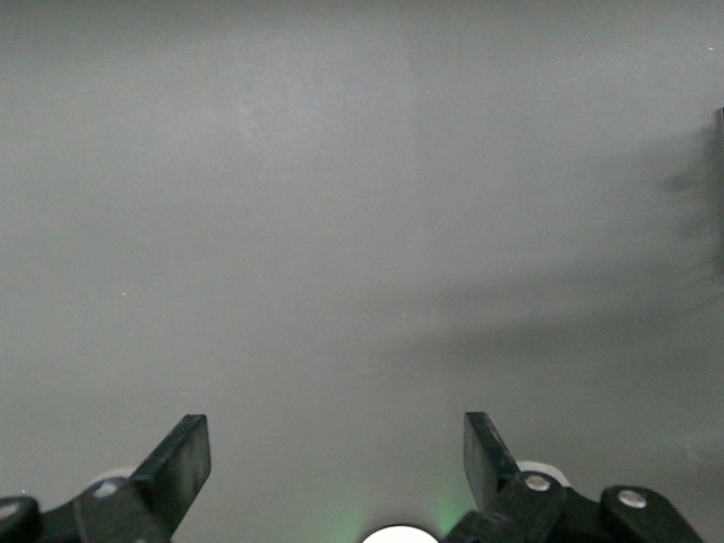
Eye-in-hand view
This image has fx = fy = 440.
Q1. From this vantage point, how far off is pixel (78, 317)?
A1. About 621 millimeters

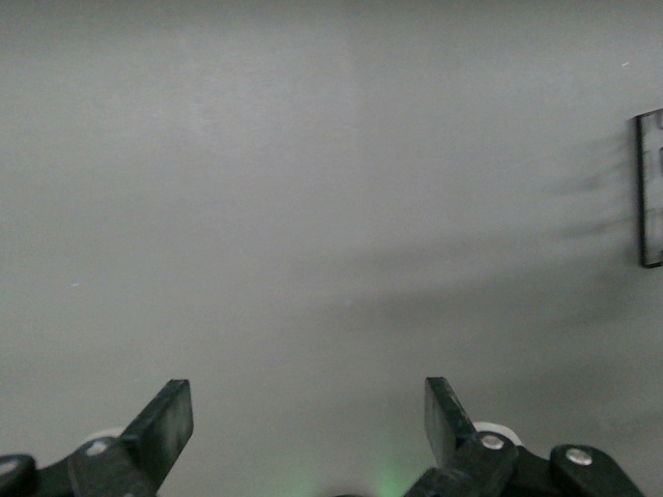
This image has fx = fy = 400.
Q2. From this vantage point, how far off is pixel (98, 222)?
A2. About 551 millimeters

